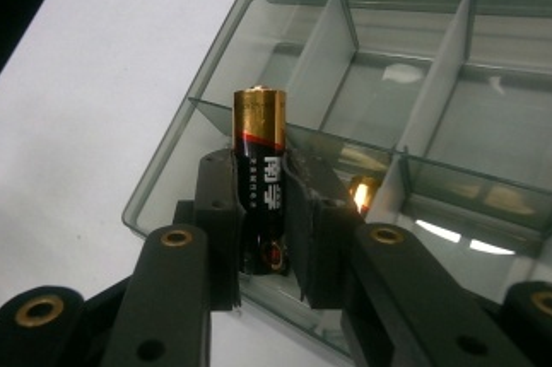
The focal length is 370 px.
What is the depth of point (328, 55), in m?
0.164
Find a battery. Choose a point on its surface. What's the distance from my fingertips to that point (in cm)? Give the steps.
Where the fingertips would meet: pixel (261, 211), depth ≈ 11.2 cm
Battery: pixel (258, 108), depth ≈ 8.5 cm
Forward = object depth - fingertip depth = 8.5 - 11.2 = -2.7 cm
Right of the fingertips ≈ -0.3 cm
Down from the fingertips ≈ -2.5 cm
Straight-line distance = sqrt(forward^2 + right^2 + down^2) = sqrt((-2.7)^2 + (-0.3)^2 + (-2.5)^2) = 3.7 cm
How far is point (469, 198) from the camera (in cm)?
12.8
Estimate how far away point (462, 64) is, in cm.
15.6
